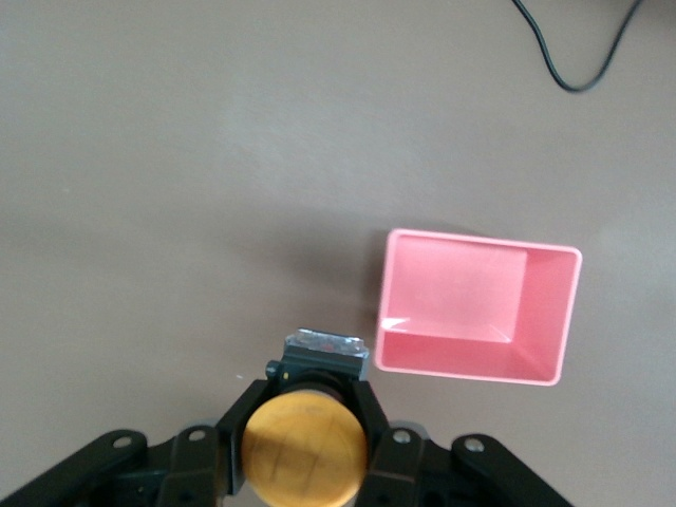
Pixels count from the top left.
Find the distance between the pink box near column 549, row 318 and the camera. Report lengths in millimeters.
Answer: Looks like 333 millimeters.
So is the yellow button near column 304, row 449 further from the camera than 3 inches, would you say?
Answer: yes
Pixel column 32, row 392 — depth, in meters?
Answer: 0.385 meters from the camera.
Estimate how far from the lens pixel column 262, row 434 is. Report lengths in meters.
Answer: I'd estimate 0.116 meters.
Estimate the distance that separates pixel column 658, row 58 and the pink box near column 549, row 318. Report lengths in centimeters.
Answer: Straight line: 24.5 centimeters.
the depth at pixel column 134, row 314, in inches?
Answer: Around 14.8 inches.
